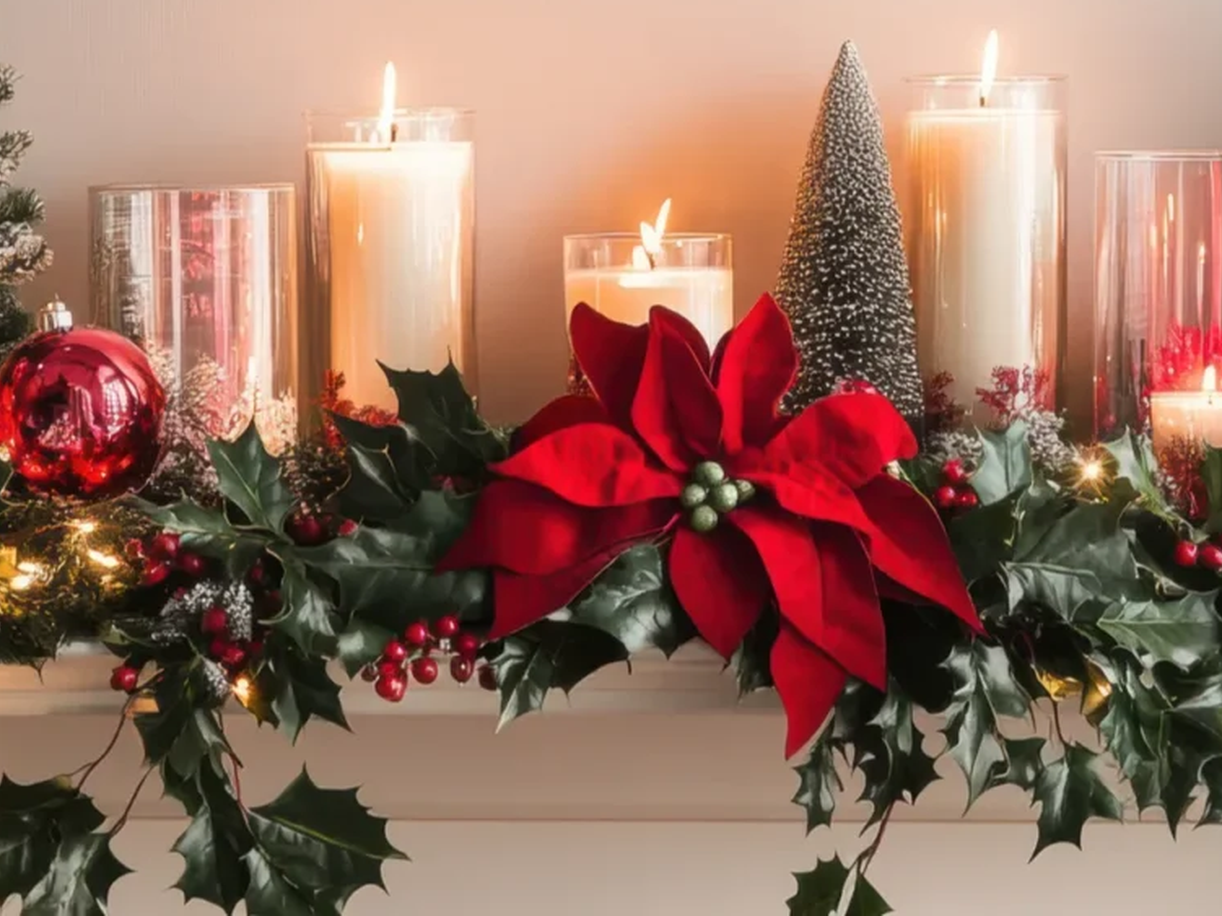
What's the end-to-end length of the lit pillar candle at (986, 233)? 187 millimeters
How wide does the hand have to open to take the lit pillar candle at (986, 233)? 74 millimeters
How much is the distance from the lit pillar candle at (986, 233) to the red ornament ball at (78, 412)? 439 millimeters
